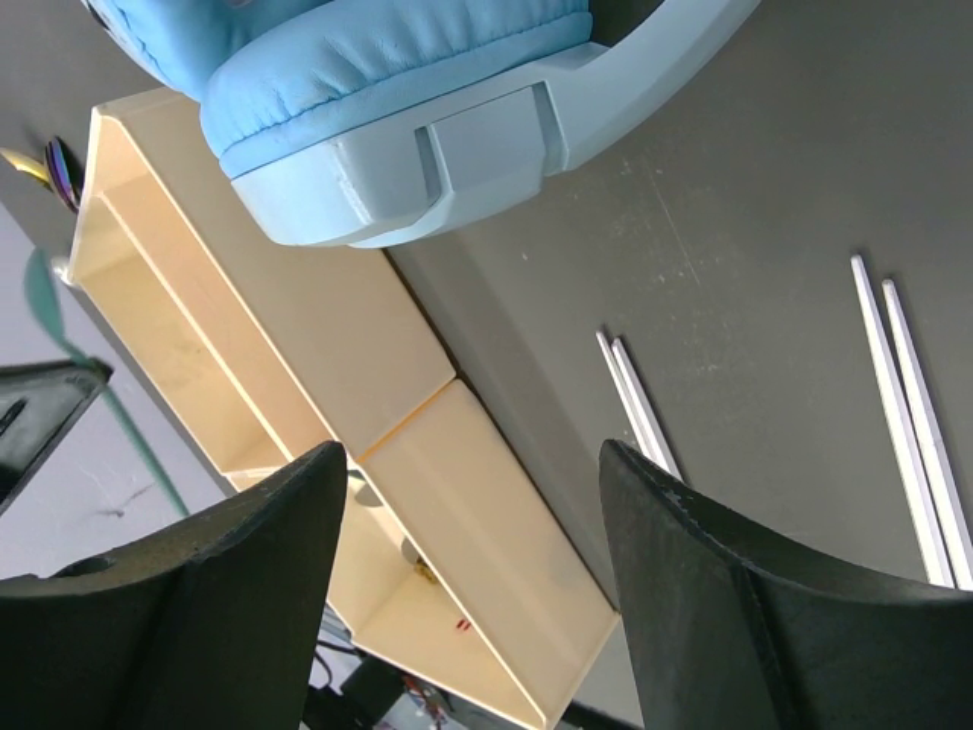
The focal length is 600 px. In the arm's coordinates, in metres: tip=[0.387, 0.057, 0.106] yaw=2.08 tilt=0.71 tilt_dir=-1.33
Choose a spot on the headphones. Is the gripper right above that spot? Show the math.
Headphones: at (370, 122)
Spot straight below the gripper: (645, 296)
Error right in the image: about -0.027 m
Error up in the image: about 0.075 m
Image right, in the arm's axes = (cos(yaw), sin(yaw)) = (cos(2.08), sin(2.08)) = (-0.487, 0.873)
Image up, in the arm's axes = (-sin(yaw), cos(yaw)) = (-0.873, -0.487)
Move = error right * image right + error up * image up = -0.027 * (-0.487, 0.873) + 0.075 * (-0.873, -0.487) = (-0.052, -0.060) m
Target = tip + move = (0.387, 0.057) + (-0.052, -0.060) = (0.335, -0.003) m
Distance to move = sqrt((-0.052)^2 + (-0.060)^2) = 0.079 m
Lined up (within 0.02 m)? 0.079 >= 0.02, so no
